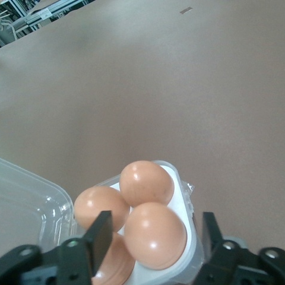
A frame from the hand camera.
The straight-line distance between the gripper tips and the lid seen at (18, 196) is 130 mm.
